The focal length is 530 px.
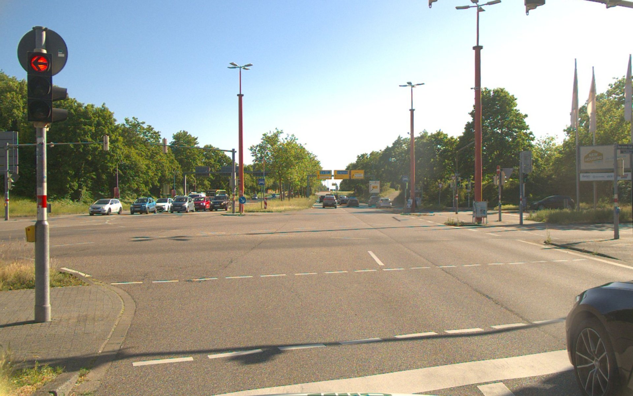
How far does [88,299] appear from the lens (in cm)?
826

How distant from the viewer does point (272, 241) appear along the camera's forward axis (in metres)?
18.2

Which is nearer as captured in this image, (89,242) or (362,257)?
(362,257)

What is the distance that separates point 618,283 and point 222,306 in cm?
533

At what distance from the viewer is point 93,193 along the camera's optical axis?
74.0 meters

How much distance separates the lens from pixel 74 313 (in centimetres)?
714

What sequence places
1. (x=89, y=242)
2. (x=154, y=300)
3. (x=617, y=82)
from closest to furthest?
(x=154, y=300), (x=89, y=242), (x=617, y=82)

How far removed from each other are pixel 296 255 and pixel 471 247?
5.80 meters

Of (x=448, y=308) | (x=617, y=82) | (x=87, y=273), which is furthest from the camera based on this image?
(x=617, y=82)

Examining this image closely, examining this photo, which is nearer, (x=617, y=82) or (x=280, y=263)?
(x=280, y=263)

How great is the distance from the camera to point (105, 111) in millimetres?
65238

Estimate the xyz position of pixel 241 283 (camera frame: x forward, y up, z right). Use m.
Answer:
(9.77, -1.55, -1.47)

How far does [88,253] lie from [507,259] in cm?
1111

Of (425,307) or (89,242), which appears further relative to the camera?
(89,242)

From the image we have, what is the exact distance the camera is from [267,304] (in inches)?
311

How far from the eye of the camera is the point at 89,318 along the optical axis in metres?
6.82

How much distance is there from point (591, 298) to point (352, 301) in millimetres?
4301

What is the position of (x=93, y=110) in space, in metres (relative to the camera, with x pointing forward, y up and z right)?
(65.99, 9.95, -28.27)

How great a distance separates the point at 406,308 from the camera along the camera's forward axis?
755 centimetres

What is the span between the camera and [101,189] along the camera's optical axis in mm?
79460

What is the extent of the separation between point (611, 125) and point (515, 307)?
57897 mm

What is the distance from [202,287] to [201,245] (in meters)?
7.90

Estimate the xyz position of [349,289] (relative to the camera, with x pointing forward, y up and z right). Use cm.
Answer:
(913, -155, 47)
